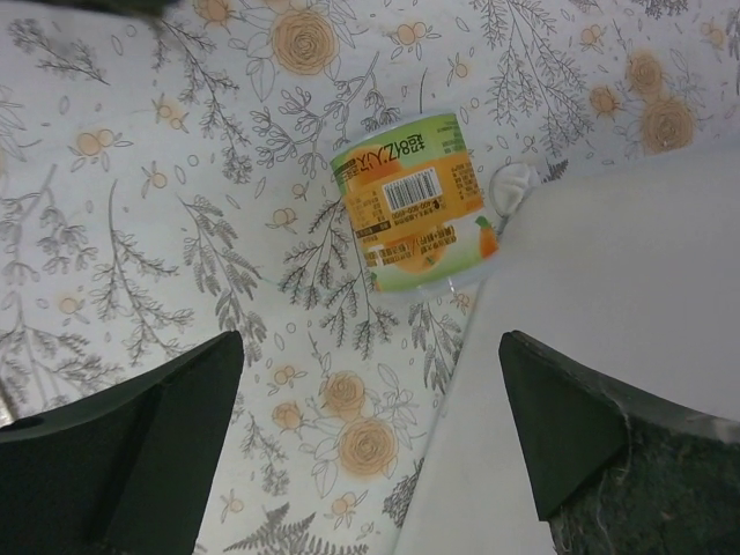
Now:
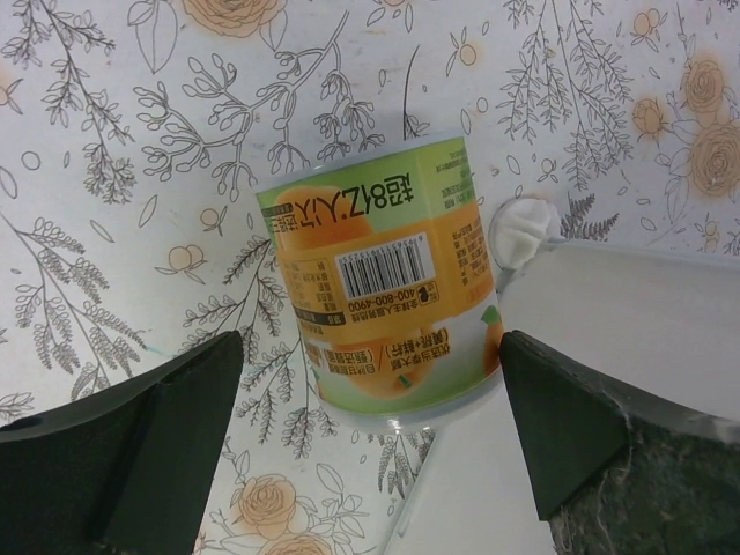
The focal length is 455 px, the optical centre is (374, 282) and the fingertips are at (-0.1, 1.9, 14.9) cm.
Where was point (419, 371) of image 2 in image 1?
[438, 253]
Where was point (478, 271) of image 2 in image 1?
[470, 192]
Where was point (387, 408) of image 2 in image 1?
[421, 280]
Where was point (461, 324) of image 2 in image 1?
[462, 223]
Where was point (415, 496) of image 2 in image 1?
[451, 390]
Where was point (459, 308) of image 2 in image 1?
[460, 213]
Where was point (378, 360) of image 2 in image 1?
[412, 248]
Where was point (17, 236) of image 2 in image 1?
[185, 207]
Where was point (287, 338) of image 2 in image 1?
[352, 270]
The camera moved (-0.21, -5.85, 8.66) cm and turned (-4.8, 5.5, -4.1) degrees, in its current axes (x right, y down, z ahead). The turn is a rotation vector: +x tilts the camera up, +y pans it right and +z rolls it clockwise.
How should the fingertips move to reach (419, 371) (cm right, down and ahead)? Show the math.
Match in image 1: (438, 253)
Lens distortion: small
With the camera's turn undone = (438, 253) rotated by (4.8, -5.5, 4.1) degrees = (398, 218)
Parallax in y = 218 - 371 = -153 px
Pixels from centre = 218 - 282 = -64 px
Depth = (focal length × move down - pixels from centre × move ahead) / parallax = (455 × (-5.85) - (-64) × 8.66) / (-153) = (-2661.75 - (-554.24)) / (-153) = -2107.51 / (-153) = 13.8 cm
Right of the camera = (x - centre x) × depth / focal length = (419 - 374) × 13.8 / 455 = 1.4 cm
Down from the camera = (y - centre y) × depth / focal length = (371 - 282) × 13.8 / 455 = 2.7 cm
From the fingertips = (right, down, depth) - fingertips = (1.4, 2.7, 13.8) - (-0.1, 1.9, 14.9) = (1.5, 0.8, -1.1) cm
Between the fingers? yes
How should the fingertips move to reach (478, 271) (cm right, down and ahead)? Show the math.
Match in image 1: (470, 192)
Lens distortion: small
With the camera's turn undone = (470, 192) rotated by (4.8, -5.5, 4.1) degrees = (434, 159)
Parallax in y = 159 - 271 = -112 px
Pixels from centre = 159 - 282 = -123 px
Depth = (focal length × move down - pixels from centre × move ahead) / parallax = (455 × (-5.85) - (-123) × 8.66) / (-112) = (-2661.75 - (-1065.18)) / (-112) = -1596.57 / (-112) = 14.3 cm
Right of the camera = (x - centre x) × depth / focal length = (478 - 374) × 14.3 / 455 = 3.3 cm
Down from the camera = (y - centre y) × depth / focal length = (271 - 282) × 14.3 / 455 = -0.3 cm
From the fingertips = (right, down, depth) - fingertips = (3.3, -0.3, 14.3) - (-0.1, 1.9, 14.9) = (3.4, -2.2, -0.6) cm
Between the fingers? no
